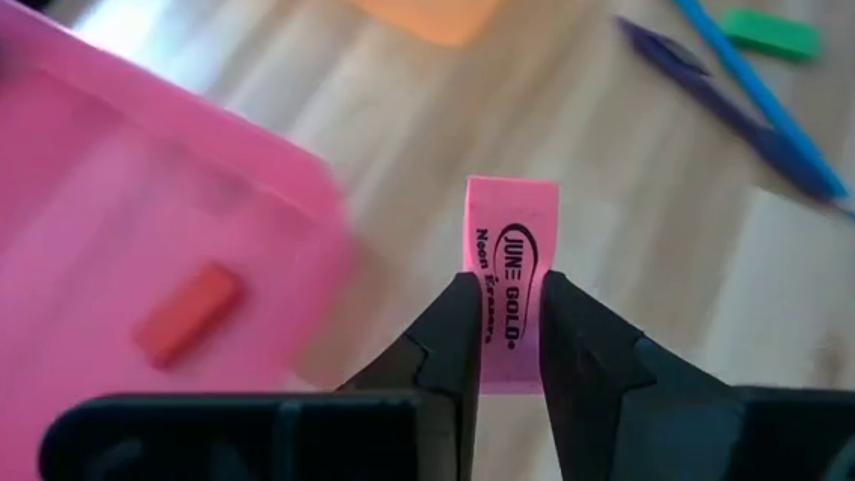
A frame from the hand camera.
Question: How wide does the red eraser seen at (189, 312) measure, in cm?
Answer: about 2.5 centimetres

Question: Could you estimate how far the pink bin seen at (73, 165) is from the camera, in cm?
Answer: about 25.2 centimetres

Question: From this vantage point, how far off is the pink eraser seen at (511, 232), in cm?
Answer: about 10.2 centimetres

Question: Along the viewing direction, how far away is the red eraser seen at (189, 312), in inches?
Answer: about 8.5 inches

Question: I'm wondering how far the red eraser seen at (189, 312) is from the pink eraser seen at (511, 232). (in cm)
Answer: about 17.9 centimetres

